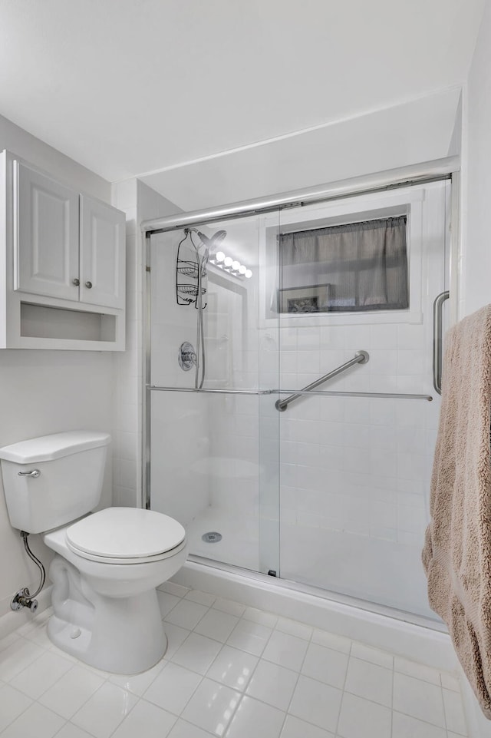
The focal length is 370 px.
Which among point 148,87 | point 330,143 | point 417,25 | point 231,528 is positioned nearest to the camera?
point 417,25

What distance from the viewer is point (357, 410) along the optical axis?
2105 mm

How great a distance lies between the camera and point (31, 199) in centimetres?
144

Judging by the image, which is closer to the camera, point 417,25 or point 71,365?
point 417,25

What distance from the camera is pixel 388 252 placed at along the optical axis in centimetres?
186

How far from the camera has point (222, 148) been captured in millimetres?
1752

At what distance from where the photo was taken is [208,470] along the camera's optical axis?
2.07 metres

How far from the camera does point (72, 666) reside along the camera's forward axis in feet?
4.49

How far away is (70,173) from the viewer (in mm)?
1835

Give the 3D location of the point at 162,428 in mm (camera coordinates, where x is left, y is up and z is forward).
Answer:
(471, -339, 2098)

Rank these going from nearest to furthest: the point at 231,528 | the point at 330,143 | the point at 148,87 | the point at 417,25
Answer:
the point at 417,25, the point at 148,87, the point at 330,143, the point at 231,528

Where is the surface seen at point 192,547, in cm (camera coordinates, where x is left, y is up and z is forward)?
(28, -94, 196)

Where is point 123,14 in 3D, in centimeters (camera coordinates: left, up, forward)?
(36, 104, 109)

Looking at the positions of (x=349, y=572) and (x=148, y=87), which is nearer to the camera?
(x=148, y=87)

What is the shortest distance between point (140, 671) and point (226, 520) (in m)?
0.78

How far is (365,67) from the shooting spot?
1.27 meters

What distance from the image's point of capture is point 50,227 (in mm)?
1520

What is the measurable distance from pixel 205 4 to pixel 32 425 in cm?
163

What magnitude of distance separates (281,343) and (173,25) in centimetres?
131

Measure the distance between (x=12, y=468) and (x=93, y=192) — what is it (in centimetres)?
143

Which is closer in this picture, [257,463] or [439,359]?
[439,359]

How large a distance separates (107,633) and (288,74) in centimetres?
212

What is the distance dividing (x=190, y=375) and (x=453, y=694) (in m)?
1.65
